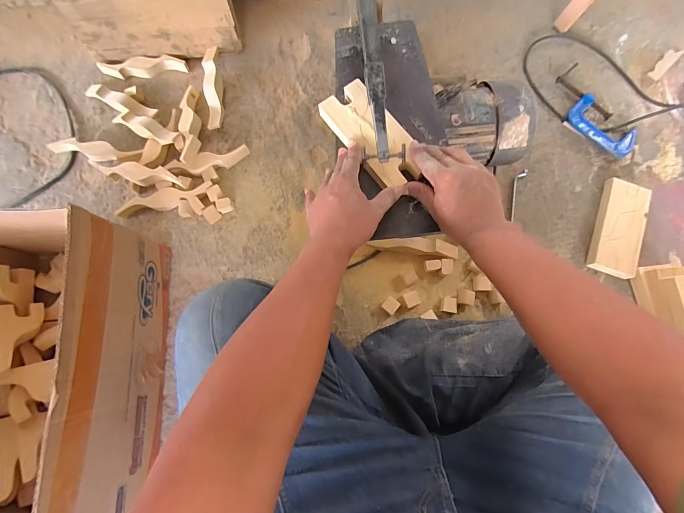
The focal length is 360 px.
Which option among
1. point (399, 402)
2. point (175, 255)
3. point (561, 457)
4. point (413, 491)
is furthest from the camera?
point (175, 255)

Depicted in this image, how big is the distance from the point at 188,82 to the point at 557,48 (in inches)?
31.30

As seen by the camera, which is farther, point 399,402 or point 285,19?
point 285,19

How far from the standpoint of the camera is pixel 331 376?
1.287 ft

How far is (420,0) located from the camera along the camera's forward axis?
798 mm

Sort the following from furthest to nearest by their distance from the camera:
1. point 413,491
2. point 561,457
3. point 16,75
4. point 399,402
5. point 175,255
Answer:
point 16,75, point 175,255, point 399,402, point 561,457, point 413,491

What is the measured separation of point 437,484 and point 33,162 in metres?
0.88

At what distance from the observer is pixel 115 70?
2.400ft

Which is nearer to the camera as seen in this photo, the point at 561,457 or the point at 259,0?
the point at 561,457

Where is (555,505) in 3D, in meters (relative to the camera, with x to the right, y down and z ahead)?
(0.224, 0.261, 0.374)

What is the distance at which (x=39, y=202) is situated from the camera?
693mm

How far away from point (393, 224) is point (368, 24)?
0.905ft

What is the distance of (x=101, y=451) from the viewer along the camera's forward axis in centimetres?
46.1

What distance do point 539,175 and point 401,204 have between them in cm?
37.9

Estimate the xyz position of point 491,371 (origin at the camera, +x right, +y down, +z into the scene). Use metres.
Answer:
(0.212, 0.163, 0.507)

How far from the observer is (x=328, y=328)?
1.171 ft

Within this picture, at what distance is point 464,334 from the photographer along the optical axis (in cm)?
57.4

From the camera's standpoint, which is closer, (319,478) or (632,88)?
(319,478)

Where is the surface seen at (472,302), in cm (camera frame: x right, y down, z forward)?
(23.3, 8.3, 63.8)

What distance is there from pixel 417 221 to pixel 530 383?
0.27 meters

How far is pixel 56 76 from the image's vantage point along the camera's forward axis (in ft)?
2.43

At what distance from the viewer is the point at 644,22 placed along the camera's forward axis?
781mm

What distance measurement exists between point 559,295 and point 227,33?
29.45 inches
